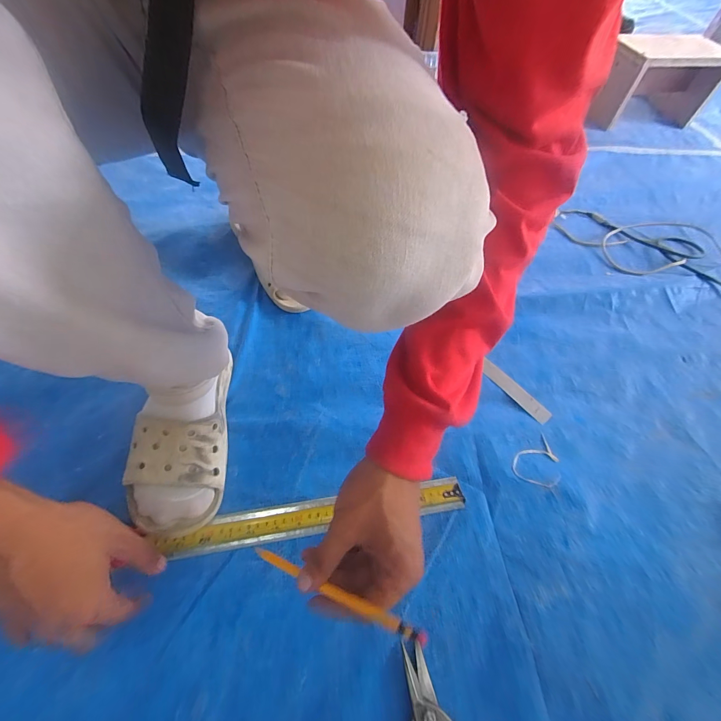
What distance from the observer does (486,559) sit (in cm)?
39.3

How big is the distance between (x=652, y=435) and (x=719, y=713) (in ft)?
0.955

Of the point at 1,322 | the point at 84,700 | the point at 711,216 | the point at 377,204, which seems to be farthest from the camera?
the point at 711,216

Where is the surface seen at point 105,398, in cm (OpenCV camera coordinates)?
(-35.4, 5.2, 46.7)

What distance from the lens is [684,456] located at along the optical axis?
1.509 feet

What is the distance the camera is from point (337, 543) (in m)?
0.245

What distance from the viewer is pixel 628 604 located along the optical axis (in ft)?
1.208

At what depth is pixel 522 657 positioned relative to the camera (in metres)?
0.344

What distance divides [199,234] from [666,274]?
3.039 ft

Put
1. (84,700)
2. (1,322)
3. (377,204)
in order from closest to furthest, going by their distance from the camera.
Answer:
(377,204), (1,322), (84,700)

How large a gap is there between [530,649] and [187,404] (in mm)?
453

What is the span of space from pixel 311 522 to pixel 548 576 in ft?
0.906

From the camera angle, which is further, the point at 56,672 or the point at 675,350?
the point at 675,350

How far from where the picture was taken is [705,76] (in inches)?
39.72

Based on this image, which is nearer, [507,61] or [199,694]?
[507,61]

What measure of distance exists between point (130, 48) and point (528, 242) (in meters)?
0.325

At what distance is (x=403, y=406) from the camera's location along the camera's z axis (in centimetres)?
26.4

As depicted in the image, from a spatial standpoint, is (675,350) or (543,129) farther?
(675,350)

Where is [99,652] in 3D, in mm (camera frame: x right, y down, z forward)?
(-257, 287, 332)

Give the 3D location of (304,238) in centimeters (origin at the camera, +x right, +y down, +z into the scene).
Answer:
(-2.6, -5.7, 15.9)

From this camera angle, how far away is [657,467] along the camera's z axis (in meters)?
0.454

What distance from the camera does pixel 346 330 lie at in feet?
1.788

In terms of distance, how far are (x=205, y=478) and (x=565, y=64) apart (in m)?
0.463
